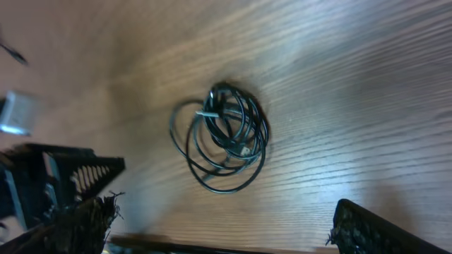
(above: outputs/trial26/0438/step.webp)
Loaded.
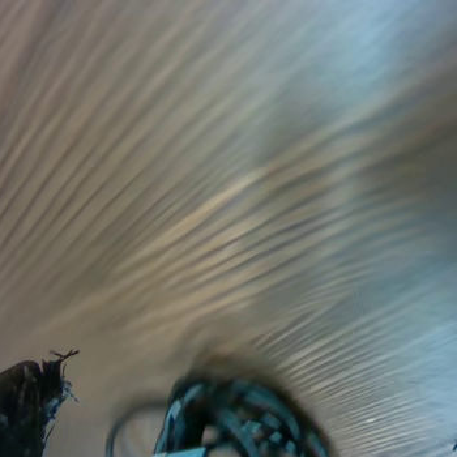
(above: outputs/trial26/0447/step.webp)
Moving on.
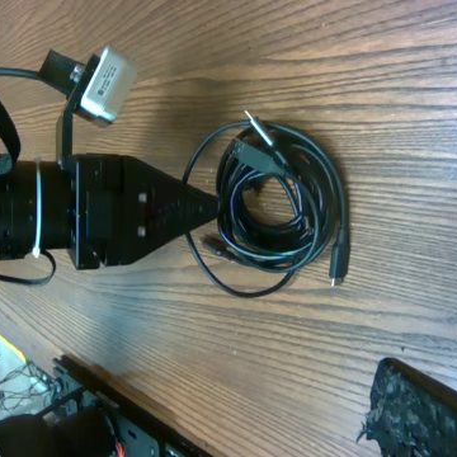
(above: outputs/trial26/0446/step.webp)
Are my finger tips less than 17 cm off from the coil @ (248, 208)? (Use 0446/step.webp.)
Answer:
no
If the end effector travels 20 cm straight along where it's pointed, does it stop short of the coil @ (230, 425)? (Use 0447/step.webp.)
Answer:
no
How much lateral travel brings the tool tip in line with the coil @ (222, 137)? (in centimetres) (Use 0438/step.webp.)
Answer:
0.3 left
